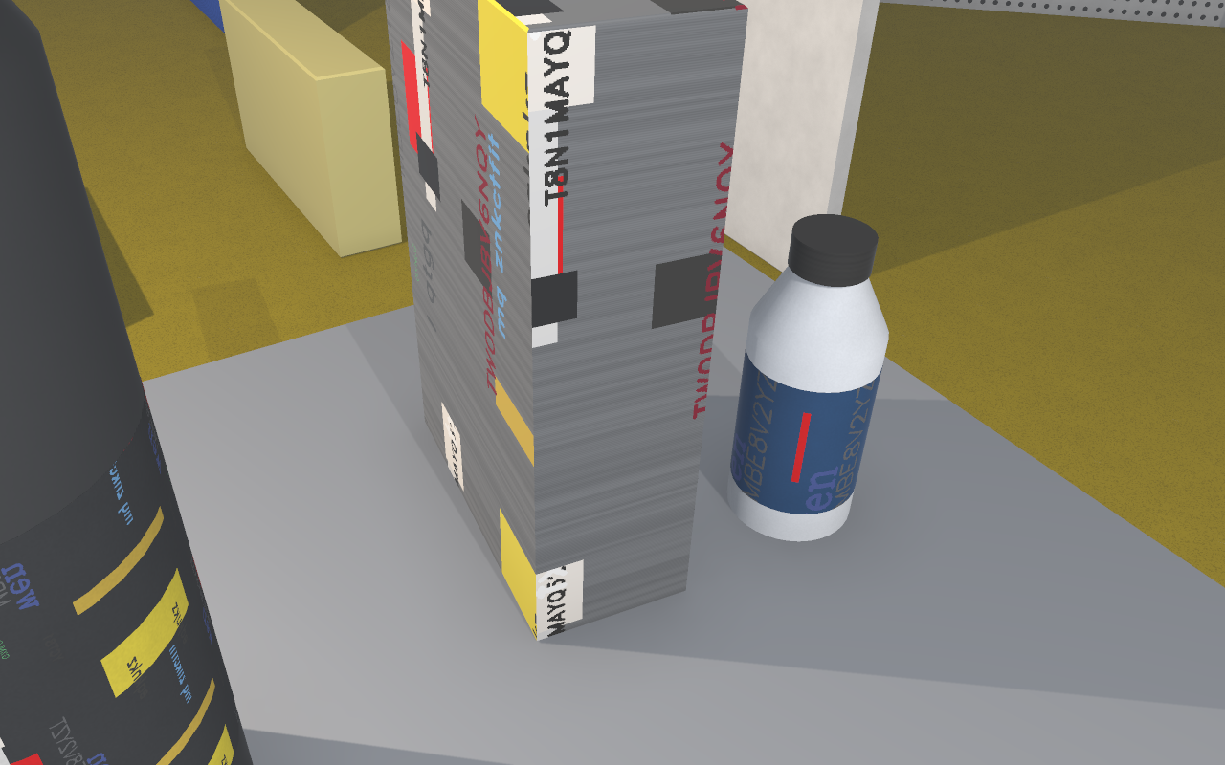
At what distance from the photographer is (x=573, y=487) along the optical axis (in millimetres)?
334

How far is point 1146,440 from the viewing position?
4.841 feet

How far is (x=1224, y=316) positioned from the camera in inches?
69.27

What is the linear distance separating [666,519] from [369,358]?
0.693 ft

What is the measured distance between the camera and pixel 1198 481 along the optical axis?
1406 mm

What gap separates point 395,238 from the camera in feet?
6.105

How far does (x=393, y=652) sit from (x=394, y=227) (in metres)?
1.561

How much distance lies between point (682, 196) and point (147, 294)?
1626 mm

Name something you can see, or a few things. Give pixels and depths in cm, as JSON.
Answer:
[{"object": "box", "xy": [568, 275], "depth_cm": 28.7}]

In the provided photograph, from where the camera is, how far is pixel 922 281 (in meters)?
1.824

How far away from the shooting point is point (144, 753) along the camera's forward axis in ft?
0.785

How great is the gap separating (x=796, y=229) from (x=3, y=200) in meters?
0.257

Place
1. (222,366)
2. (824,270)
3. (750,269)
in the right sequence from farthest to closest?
(750,269), (222,366), (824,270)

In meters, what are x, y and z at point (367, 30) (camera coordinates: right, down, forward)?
(-0.680, -0.977, 2.855)

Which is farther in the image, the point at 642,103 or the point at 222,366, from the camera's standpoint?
the point at 222,366

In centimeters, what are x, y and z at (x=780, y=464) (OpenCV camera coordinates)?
(6.4, 3.1, 39.5)

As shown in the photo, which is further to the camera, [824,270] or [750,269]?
[750,269]

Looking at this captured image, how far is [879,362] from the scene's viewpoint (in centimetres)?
37.8
